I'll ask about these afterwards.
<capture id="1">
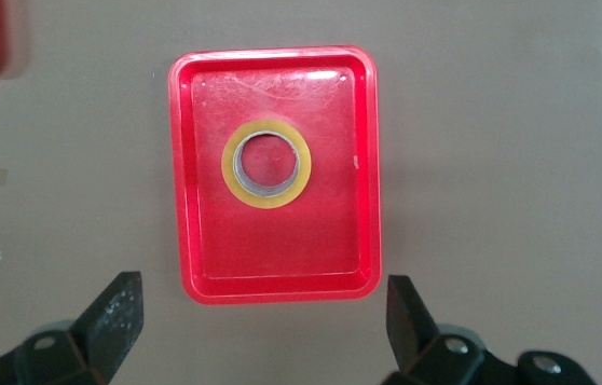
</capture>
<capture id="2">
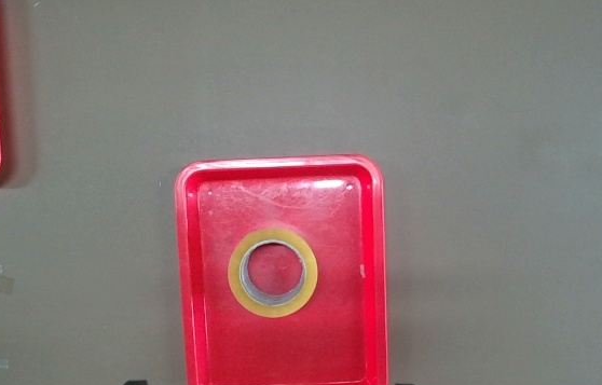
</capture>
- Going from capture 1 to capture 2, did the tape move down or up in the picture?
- Down.
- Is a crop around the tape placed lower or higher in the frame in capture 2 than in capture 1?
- Lower.
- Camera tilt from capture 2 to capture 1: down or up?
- Down.
